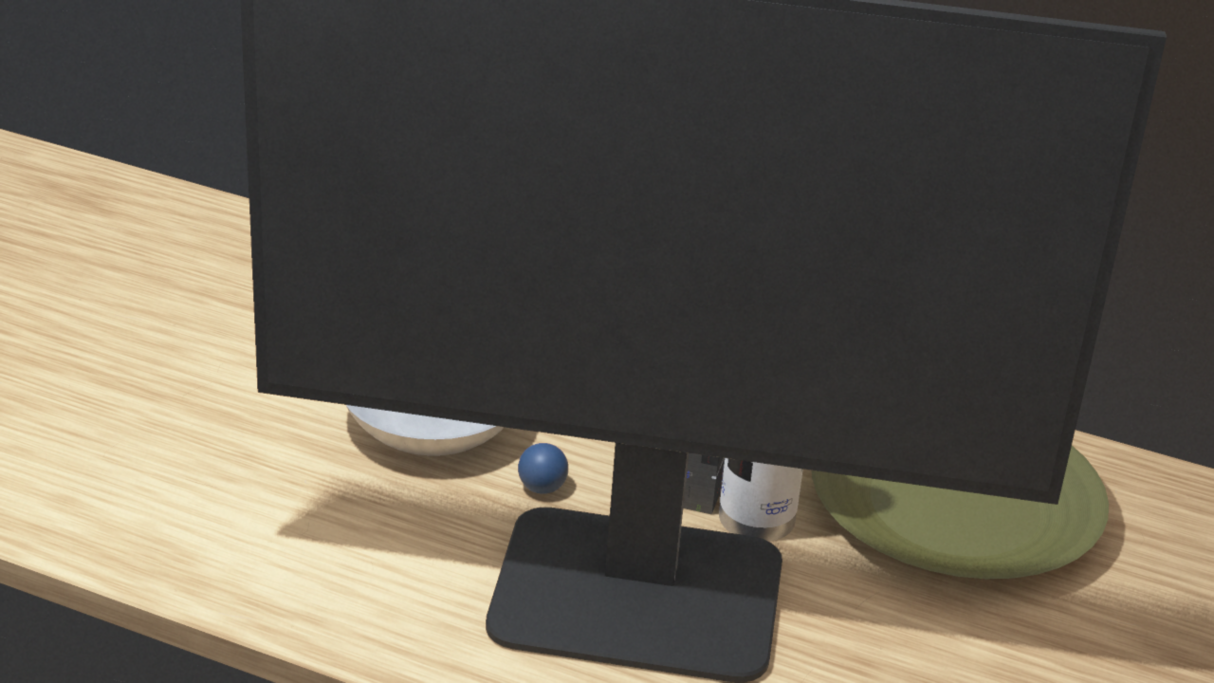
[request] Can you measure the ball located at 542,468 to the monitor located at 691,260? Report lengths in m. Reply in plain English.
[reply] The ball located at 542,468 and the monitor located at 691,260 are 0.32 m apart.
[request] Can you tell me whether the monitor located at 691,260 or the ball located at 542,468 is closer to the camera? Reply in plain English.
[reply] The monitor located at 691,260 and the ball located at 542,468 differ in depth, and the closer of them is the monitor.
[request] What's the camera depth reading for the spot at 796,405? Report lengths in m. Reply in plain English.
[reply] The spot at 796,405 is at a depth of 1.46 m.
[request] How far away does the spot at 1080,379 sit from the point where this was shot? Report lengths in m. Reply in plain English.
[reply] The spot at 1080,379 is at a depth of 1.41 m.
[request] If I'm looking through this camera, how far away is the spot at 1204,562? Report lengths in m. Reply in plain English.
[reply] The z-distance from the camera to the spot at 1204,562 is 1.66 m.
